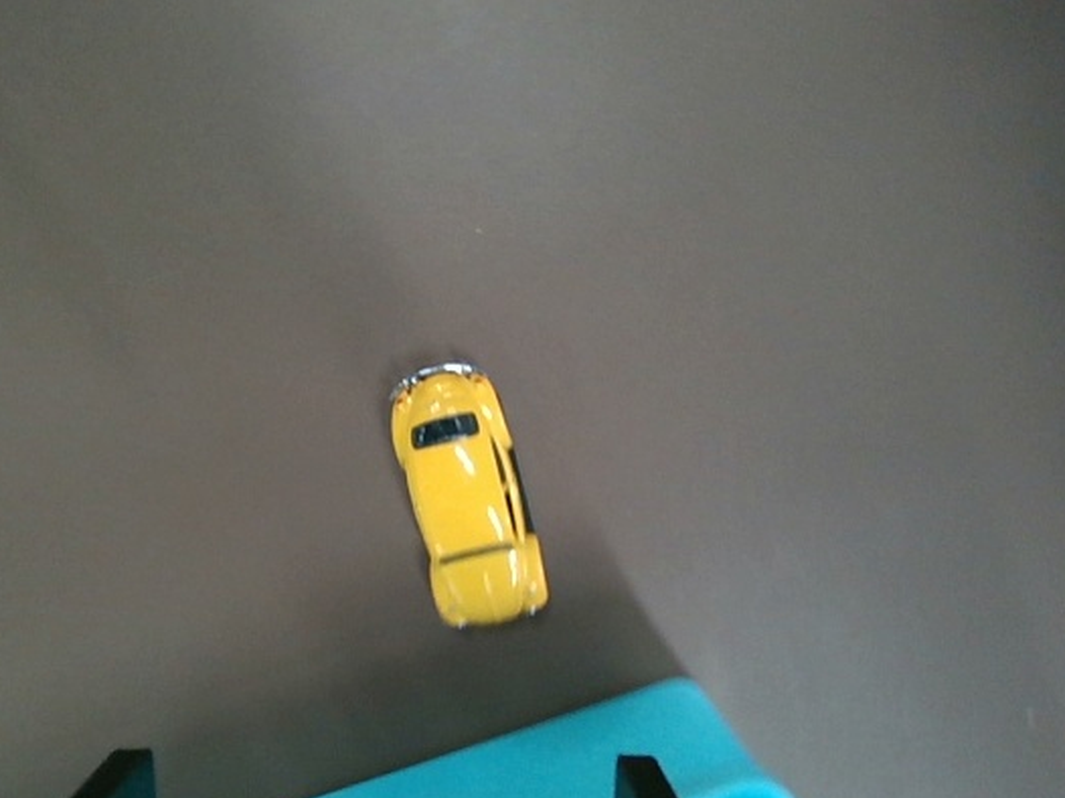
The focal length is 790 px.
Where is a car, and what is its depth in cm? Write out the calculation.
Pixel: (468, 501)
Opposite edges: (432, 369), (500, 622)
Apparent span = √((500 − 432)² + (622 − 369)²) = 262 px
Actual span ≈ 10.8 cm
Distance = focal length × actual span ÷ apparent span = 790 × 10.8 ÷ 262 = 32.6 cm
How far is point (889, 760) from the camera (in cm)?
34.6
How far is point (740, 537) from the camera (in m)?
0.332
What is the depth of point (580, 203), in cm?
31.1
